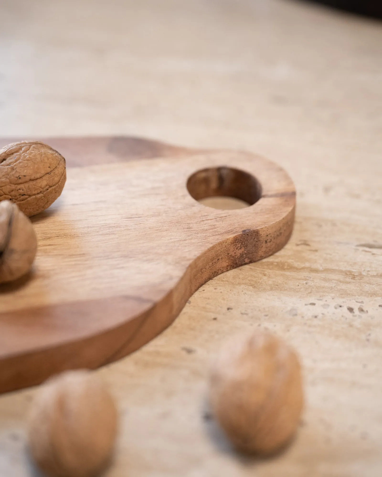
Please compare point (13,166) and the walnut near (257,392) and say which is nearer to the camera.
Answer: It's the walnut near (257,392).
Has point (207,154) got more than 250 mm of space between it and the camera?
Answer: Yes.
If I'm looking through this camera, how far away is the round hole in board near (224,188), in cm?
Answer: The camera is 37.1 cm from the round hole in board near (224,188).
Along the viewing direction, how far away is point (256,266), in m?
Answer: I'd estimate 0.327 m.
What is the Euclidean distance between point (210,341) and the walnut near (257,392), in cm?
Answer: 4.9 cm
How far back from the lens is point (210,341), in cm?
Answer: 28.7 cm.
